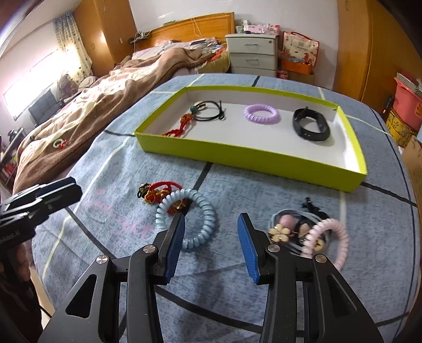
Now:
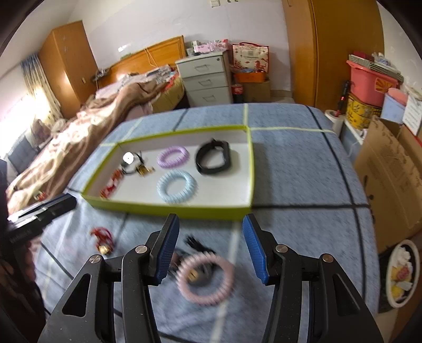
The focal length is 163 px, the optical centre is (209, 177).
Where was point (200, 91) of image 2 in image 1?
[245, 69]
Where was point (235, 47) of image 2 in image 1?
[286, 34]
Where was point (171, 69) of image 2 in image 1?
[218, 42]
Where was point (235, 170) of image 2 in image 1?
[330, 142]
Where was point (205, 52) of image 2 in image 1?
[255, 33]
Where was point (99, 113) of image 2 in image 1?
[137, 71]
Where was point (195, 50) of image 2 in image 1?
[245, 29]
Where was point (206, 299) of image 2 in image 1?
hidden
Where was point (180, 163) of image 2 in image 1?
[272, 121]
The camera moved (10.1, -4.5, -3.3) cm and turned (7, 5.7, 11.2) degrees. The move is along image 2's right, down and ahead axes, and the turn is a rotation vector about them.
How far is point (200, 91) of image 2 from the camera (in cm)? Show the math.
In image 1: (245, 69)
Lens distortion: too large to triangulate
Depth by eye ≈ 126.0 cm
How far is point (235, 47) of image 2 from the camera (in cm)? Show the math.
In image 1: (286, 34)
Lens distortion: too large to triangulate
Depth by eye ≈ 112.6 cm
